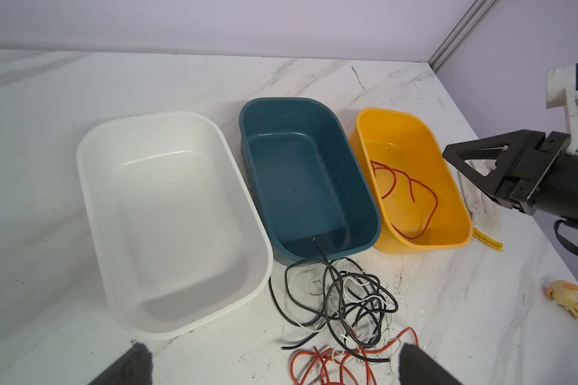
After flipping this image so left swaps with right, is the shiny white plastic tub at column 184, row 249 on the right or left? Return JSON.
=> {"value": "right"}
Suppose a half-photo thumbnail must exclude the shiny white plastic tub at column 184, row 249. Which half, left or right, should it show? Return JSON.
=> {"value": "right"}
